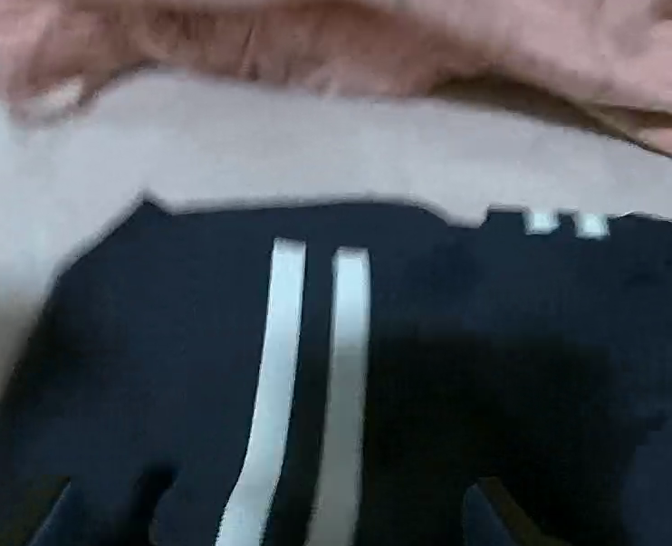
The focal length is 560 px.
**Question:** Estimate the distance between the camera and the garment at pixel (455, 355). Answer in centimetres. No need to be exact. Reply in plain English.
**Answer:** Around 18 cm.

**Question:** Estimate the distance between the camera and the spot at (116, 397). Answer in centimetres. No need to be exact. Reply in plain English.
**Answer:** Around 17 cm.

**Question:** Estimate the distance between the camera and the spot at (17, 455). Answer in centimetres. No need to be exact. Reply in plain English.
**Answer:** Around 16 cm.

